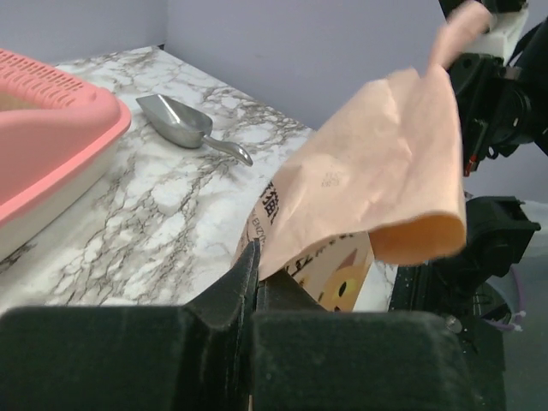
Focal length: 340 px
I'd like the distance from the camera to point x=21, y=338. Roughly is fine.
approximately 32mm
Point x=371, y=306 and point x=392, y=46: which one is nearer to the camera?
point x=371, y=306
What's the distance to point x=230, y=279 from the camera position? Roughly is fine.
approximately 100mm
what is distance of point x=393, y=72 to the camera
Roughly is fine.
approximately 678mm
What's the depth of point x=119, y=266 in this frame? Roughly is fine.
approximately 362mm
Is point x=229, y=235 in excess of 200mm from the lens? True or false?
true
